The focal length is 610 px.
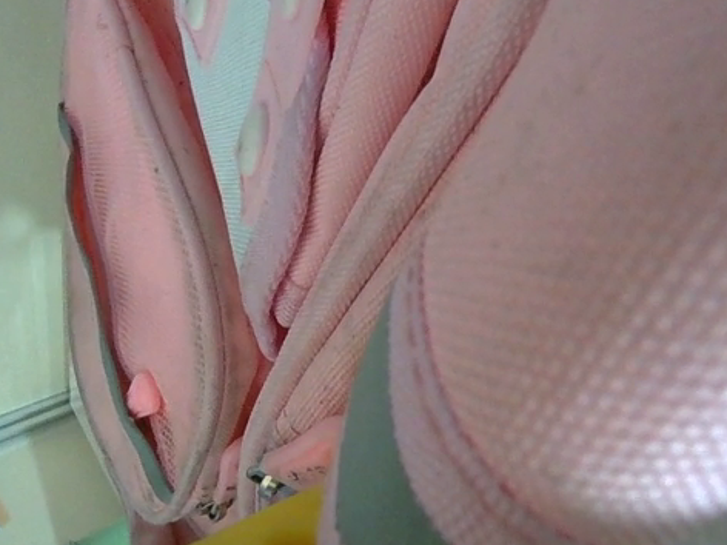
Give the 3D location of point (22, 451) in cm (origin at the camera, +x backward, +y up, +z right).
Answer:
(-86.9, -25.3, -48.1)

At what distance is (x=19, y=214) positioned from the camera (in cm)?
61.0

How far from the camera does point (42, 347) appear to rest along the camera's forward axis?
791mm

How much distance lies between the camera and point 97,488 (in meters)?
0.871

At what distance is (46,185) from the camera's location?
60.2 cm

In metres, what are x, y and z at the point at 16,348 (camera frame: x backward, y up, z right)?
(-0.765, -0.094, -0.430)

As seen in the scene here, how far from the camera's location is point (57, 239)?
663 millimetres

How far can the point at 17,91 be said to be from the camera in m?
0.513

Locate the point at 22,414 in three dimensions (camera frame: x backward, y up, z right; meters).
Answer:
(-0.879, -0.203, -0.486)

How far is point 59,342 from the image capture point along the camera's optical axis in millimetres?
803

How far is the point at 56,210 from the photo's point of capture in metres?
0.632

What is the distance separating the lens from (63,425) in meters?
0.909
